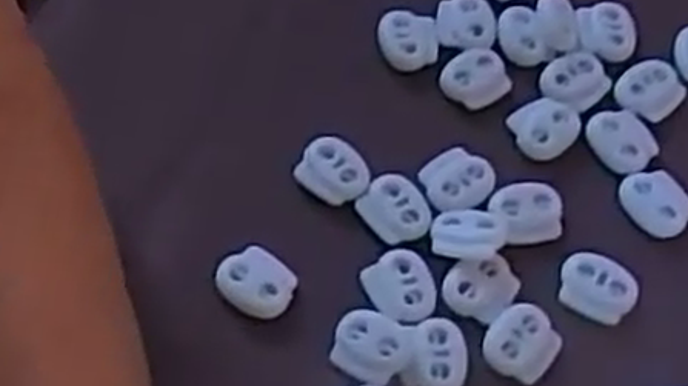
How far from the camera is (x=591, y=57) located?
0.380 metres

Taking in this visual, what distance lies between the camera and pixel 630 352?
330mm

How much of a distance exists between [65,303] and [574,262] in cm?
15.4

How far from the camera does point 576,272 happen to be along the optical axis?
34.0 centimetres

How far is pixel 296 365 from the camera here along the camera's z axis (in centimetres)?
31.6

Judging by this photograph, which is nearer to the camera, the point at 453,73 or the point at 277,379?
the point at 277,379

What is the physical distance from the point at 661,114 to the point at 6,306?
22.0cm

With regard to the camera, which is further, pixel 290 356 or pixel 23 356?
pixel 290 356

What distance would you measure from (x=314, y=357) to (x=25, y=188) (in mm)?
96

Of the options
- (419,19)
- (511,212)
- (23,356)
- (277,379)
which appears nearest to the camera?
(23,356)

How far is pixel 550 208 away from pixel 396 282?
5.5cm

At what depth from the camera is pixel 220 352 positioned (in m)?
0.313

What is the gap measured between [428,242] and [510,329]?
35 millimetres

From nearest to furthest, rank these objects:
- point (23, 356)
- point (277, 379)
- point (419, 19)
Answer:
point (23, 356) → point (277, 379) → point (419, 19)

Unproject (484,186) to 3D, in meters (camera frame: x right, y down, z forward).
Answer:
(0.043, -0.002, 0.351)

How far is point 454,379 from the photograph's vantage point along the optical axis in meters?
0.318

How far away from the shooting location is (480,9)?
386mm

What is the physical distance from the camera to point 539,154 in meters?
0.361

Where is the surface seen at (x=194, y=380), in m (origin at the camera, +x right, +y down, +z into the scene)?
(-0.040, 0.051, 0.305)

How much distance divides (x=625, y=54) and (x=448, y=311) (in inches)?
4.54

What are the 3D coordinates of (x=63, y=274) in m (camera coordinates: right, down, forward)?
(-0.068, 0.020, 0.270)

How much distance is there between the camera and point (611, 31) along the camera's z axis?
0.388 m

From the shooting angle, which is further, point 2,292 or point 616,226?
point 616,226
